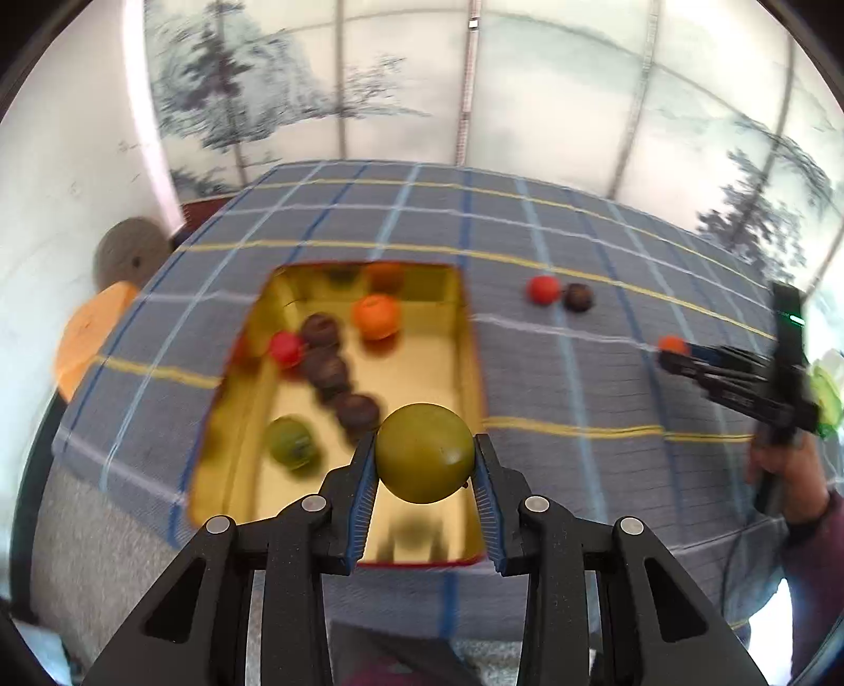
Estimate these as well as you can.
With respect to the picture, does the green fruit at (423, 444) head down or up to reach the orange fruit at (376, 315)? Answer in JSON. Answer: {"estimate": "up"}
If the red fruit at (543, 289) stays put, does the green fruit at (423, 444) need a nudge closer to the camera or farther from the camera to meet it? Answer in JSON. Answer: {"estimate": "farther"}
Answer right or left: where is the orange fruit at (376, 315) relative to the red fruit at (543, 289) in the photo? Answer in JSON. Answer: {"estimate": "left"}
Imagine sliding the gold tin tray at (432, 360) to where the red fruit at (543, 289) is: how far left/right, up/down and forward/back does it go, by the camera's axes? In centimetres, please. Use signs: + is right and up and forward. Answer in JSON. Answer: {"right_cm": 11.6, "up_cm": 7.3, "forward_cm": 3.7}
Is the green fruit at (423, 444) narrow enough to fit in a gripper that opens to 2 cm? Answer in JSON. Answer: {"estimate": false}
Does the orange fruit at (376, 315) have a width above 10 cm? Answer in JSON. Answer: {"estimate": false}
